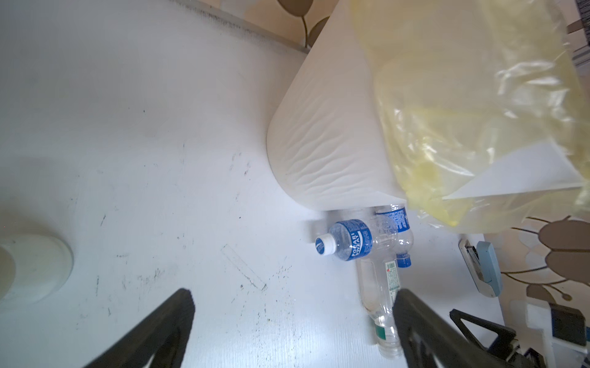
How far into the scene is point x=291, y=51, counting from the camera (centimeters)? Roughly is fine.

~44 cm.

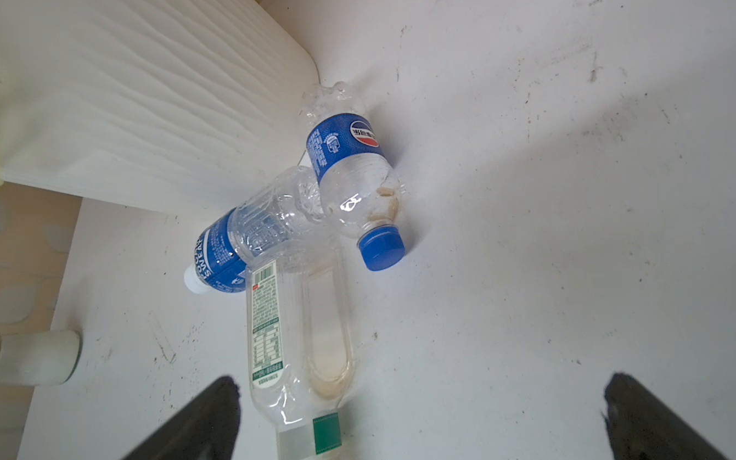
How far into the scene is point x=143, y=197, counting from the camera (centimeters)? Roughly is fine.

~34 cm.

